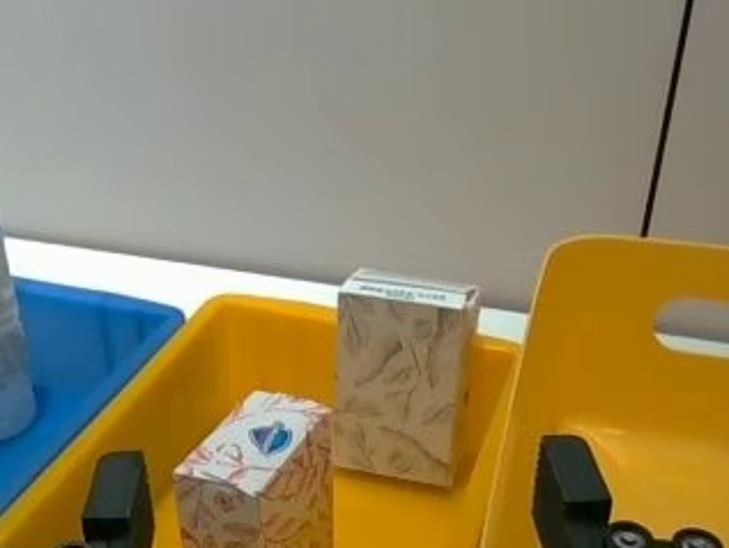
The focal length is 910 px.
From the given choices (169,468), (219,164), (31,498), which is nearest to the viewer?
(31,498)

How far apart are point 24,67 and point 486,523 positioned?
1.772ft

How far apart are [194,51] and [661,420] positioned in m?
0.384

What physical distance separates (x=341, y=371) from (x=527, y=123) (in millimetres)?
233

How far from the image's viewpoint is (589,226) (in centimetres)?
61.3

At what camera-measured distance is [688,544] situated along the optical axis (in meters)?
0.152

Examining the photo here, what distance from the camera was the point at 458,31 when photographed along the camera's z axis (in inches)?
22.82

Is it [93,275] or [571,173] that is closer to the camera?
[571,173]

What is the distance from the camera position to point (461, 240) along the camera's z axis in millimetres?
642

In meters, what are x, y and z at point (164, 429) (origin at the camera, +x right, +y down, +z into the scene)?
(-0.102, 0.079, 0.448)

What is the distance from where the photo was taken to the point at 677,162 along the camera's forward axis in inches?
22.89

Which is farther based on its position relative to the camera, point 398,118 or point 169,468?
point 398,118

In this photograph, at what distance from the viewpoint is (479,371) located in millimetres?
457

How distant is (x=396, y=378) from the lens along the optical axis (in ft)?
1.449

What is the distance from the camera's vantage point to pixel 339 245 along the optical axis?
0.668 metres

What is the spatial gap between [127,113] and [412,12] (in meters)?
0.223

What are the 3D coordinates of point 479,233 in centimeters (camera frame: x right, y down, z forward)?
(7.8, -2.6, 63.6)

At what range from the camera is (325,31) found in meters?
0.601

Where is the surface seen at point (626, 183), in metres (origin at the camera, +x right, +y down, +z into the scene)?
(0.165, -0.056, 0.595)

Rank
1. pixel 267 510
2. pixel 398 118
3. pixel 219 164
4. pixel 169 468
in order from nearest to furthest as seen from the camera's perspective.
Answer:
1. pixel 267 510
2. pixel 169 468
3. pixel 398 118
4. pixel 219 164

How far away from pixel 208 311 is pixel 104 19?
10.33 inches

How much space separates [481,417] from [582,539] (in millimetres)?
312

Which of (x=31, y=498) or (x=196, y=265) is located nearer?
(x=31, y=498)
